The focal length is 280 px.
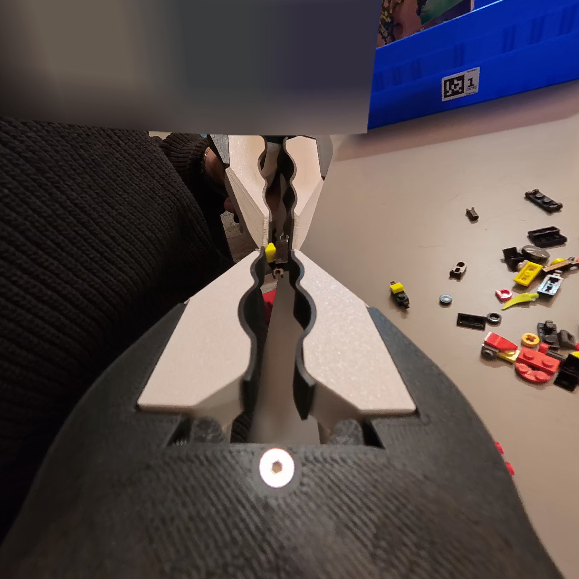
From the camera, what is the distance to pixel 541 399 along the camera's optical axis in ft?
0.52

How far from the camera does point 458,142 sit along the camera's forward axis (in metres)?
0.33

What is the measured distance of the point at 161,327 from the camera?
8.4 cm

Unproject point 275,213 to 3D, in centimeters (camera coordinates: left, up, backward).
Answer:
(1.3, 6.6, -23.0)

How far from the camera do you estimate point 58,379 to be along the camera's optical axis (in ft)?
0.41

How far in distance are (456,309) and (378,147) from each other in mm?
288

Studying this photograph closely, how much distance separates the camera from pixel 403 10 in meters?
0.38

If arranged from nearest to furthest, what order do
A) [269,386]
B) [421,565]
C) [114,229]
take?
[421,565] → [114,229] → [269,386]

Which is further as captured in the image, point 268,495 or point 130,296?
point 130,296

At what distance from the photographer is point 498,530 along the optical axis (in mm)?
50

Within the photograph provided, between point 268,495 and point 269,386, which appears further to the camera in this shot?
point 269,386

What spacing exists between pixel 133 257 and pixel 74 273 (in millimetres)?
35

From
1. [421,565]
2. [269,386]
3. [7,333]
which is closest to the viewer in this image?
[421,565]

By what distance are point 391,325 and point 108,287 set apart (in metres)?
0.14

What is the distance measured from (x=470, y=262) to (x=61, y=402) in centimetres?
27.6

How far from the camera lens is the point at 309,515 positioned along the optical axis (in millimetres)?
46

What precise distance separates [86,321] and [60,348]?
1.6cm

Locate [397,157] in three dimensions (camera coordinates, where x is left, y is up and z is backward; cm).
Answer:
(-13.9, 17.2, -35.6)

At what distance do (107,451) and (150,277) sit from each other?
0.14m

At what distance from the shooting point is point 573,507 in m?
0.13

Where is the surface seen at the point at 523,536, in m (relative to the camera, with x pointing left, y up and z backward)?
(-0.038, -0.040, -0.049)

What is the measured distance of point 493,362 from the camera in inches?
6.91

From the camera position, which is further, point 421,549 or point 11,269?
point 11,269
